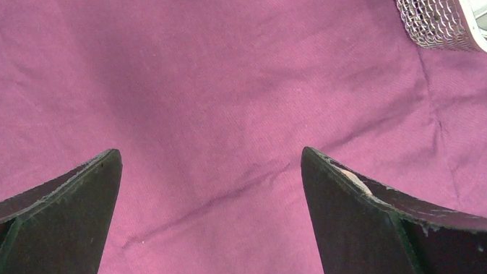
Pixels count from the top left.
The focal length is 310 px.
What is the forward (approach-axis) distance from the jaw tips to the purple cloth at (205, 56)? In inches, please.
~4.7 in
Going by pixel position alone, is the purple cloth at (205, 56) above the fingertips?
yes
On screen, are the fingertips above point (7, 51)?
no
